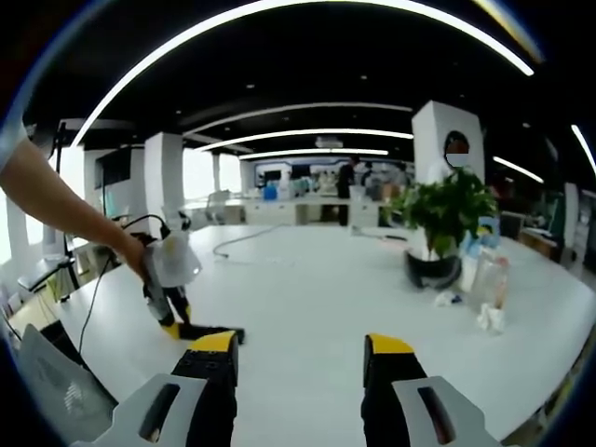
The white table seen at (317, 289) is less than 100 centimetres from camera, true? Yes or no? Yes
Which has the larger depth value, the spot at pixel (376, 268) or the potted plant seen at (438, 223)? spot at pixel (376, 268)
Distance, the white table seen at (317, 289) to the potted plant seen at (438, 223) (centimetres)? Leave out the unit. 36.7
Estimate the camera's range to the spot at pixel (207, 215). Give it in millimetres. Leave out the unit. 3017
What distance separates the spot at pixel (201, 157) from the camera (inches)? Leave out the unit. 195.5
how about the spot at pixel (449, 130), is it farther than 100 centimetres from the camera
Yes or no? Yes
